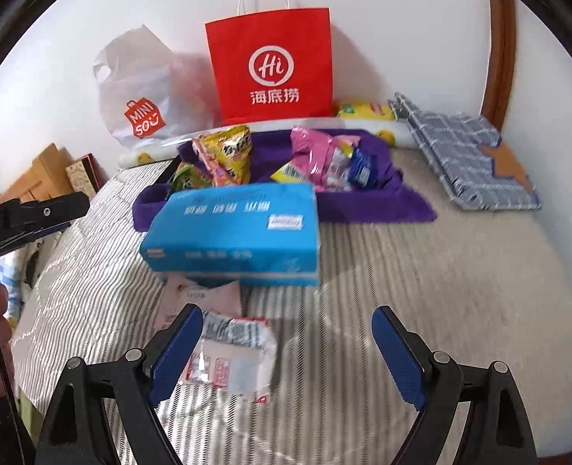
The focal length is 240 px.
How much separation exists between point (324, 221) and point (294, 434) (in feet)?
0.691

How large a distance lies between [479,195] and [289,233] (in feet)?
0.947

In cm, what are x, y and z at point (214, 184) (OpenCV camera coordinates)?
(-9.7, -6.6, 30.6)

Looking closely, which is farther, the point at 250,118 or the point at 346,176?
the point at 250,118

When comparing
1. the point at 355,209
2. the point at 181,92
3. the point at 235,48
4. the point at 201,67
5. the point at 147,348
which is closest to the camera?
the point at 147,348

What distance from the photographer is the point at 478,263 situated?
0.200 metres

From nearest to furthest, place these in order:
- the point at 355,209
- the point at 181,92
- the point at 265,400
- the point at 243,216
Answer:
1. the point at 265,400
2. the point at 243,216
3. the point at 355,209
4. the point at 181,92

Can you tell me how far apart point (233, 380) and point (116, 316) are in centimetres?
15.2

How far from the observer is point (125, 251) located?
0.259 metres

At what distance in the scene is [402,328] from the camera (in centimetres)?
8.2

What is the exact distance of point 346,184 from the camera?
0.862 feet

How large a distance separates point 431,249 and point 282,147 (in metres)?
0.289

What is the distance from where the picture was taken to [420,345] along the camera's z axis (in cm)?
7.1

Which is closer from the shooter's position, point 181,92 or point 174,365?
point 174,365

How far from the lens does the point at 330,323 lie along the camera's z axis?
0.177 m

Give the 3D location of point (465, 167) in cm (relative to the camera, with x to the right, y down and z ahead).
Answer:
(29.0, -11.0, 28.9)

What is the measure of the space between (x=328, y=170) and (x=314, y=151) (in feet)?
0.091

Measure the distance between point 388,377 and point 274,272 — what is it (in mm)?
124

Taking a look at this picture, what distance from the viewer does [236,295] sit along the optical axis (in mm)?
186

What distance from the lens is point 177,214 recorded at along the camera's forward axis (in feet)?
0.653

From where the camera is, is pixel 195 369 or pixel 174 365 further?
pixel 195 369

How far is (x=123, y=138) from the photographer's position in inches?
16.67

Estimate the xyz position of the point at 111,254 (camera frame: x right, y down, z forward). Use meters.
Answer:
(-0.241, 0.027, 0.259)
